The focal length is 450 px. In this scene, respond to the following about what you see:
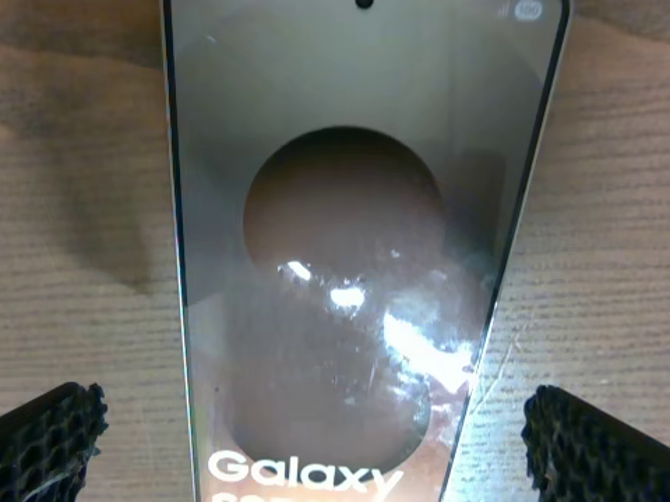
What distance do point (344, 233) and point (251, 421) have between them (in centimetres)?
6.2

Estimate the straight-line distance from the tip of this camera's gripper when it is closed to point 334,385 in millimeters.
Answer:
26

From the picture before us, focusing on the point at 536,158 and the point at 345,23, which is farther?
the point at 536,158

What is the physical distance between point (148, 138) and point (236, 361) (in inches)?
2.34

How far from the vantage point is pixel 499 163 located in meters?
0.097

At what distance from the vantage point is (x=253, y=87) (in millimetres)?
90

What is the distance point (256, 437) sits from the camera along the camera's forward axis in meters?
0.128

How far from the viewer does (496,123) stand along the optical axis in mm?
93

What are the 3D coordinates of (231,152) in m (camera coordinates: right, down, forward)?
(-0.022, -0.021, 0.095)

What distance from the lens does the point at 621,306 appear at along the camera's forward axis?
12.3cm

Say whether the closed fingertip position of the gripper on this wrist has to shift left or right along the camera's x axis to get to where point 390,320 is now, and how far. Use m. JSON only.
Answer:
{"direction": "right", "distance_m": 0.019}

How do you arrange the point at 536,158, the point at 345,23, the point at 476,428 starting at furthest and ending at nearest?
the point at 476,428, the point at 536,158, the point at 345,23

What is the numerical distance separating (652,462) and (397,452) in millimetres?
74

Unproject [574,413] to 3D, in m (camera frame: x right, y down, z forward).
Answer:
(0.044, 0.030, 0.085)

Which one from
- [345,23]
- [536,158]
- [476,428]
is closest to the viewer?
[345,23]

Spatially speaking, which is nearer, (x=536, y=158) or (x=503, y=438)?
(x=536, y=158)

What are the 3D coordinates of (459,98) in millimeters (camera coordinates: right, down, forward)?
(25, -31, 91)

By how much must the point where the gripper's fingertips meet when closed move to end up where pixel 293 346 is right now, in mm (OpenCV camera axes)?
(-5, -9, 20)

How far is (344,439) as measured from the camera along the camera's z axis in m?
0.128

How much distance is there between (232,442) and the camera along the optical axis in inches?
5.06

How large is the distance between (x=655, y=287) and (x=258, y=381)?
0.350ft

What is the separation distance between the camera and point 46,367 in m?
0.128

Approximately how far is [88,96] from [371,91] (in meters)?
0.063

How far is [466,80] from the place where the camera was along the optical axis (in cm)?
9.0

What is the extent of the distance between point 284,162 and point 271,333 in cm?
4.4

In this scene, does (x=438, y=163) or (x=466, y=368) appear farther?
(x=466, y=368)

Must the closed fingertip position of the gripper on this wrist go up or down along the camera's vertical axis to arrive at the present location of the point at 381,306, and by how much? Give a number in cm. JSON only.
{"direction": "up", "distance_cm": 2.0}
